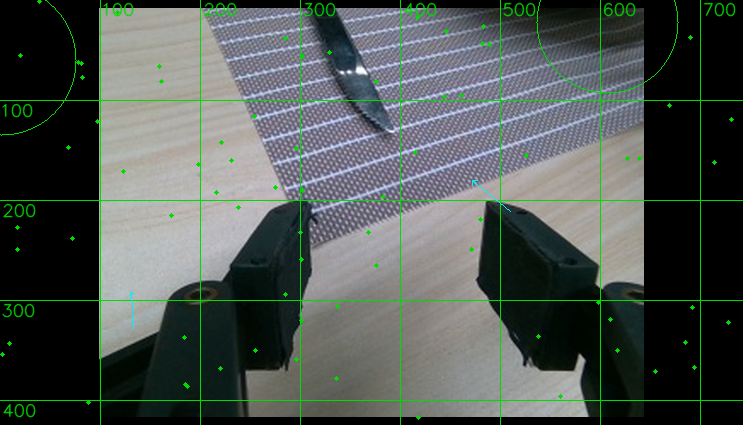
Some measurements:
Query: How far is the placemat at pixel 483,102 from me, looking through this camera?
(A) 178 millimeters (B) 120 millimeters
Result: A
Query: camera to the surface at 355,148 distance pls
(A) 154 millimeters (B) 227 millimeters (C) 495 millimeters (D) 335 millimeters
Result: A
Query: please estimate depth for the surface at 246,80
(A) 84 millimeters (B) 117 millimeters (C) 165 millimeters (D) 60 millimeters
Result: C
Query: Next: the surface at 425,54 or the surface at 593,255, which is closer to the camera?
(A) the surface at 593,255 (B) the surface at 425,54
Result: A
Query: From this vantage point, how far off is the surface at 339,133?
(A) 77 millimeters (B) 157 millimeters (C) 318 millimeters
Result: B
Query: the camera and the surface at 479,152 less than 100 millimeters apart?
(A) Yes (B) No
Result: B
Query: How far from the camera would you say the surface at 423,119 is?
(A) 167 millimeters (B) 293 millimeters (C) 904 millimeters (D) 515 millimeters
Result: A
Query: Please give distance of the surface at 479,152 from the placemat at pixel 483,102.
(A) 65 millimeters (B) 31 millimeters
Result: B
